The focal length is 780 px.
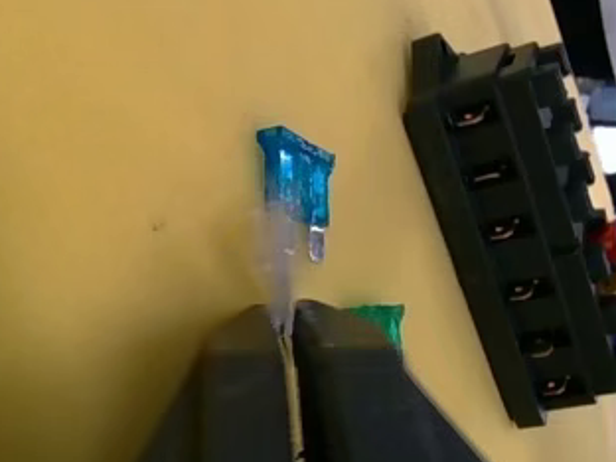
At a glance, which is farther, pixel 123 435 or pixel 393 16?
pixel 393 16

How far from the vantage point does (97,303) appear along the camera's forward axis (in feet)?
0.26

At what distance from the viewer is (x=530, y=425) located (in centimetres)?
20.6

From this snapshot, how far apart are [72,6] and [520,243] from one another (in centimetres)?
13.2

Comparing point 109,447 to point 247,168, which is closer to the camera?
point 109,447

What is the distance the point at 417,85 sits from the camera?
0.628ft

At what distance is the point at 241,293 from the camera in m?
0.10

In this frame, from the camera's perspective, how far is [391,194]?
165 millimetres

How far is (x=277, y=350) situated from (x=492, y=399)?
0.419 ft

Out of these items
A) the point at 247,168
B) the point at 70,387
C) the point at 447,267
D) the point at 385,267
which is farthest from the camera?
the point at 447,267

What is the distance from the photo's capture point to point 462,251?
0.629 feet

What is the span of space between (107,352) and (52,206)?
0.02m

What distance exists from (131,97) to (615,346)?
0.501 ft

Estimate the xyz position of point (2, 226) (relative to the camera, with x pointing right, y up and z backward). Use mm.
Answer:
(-28, 0, -70)

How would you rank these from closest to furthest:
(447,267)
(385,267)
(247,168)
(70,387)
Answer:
1. (70,387)
2. (247,168)
3. (385,267)
4. (447,267)

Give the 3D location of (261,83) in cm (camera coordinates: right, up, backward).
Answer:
(-0.7, 2.3, -12.2)

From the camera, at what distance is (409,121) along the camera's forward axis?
183 mm

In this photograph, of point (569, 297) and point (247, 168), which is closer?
point (247, 168)

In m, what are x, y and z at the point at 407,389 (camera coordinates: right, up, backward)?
(0.009, -0.015, -0.073)

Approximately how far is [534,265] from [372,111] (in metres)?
0.06

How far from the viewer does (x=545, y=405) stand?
20.6cm

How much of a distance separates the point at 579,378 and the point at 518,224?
1.75 inches

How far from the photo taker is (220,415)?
7.1 centimetres
